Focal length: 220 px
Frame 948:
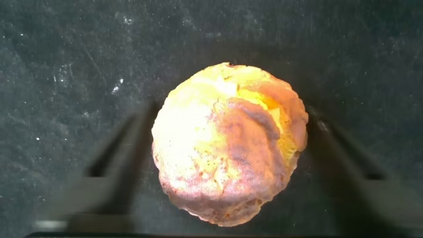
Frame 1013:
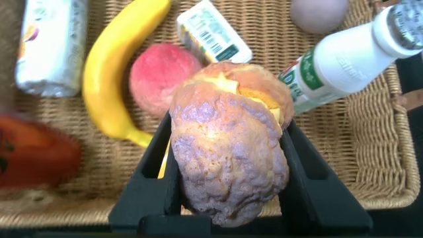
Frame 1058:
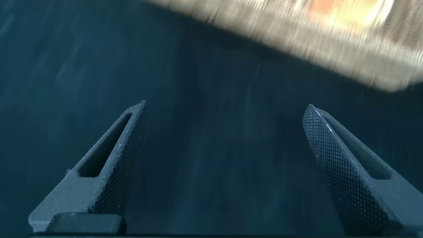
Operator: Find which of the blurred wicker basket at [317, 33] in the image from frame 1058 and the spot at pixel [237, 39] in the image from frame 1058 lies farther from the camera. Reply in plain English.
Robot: That's the spot at pixel [237, 39] in the image from frame 1058.
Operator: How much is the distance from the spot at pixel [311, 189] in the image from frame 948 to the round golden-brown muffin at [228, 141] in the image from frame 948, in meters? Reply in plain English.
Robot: Close to 0.104 metres.
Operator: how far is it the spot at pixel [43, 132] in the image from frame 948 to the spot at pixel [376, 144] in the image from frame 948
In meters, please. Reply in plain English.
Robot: That's roughly 0.207 metres.
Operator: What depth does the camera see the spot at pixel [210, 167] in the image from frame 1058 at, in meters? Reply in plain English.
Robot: 0.270 metres or so.
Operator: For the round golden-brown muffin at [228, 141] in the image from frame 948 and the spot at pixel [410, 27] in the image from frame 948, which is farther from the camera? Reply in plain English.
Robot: the spot at pixel [410, 27] in the image from frame 948
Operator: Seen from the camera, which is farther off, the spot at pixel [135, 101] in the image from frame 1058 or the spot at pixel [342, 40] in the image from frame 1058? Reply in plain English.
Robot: The spot at pixel [135, 101] in the image from frame 1058 is more distant.
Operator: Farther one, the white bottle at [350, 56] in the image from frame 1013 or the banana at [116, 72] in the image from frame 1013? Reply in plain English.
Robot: The banana is further.
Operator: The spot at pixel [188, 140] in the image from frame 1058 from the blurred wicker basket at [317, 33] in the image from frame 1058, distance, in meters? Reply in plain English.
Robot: About 0.195 metres, straight-line.
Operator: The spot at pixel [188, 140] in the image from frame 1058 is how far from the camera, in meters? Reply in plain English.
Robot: About 0.274 metres from the camera.
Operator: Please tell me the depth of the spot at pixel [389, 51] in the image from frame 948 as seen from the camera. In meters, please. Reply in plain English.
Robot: The camera is 0.111 metres from the spot at pixel [389, 51] in the image from frame 948.
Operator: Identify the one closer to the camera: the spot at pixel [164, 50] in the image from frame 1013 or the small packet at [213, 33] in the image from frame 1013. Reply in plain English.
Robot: It looks like the spot at pixel [164, 50] in the image from frame 1013 is nearer.
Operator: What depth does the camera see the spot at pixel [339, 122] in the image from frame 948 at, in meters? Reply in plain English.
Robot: 0.127 metres or so.
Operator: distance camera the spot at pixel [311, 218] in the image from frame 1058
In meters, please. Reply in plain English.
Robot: 0.264 metres from the camera.
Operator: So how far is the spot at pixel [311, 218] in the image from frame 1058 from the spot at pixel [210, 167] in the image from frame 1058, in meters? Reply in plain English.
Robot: Approximately 0.140 metres.
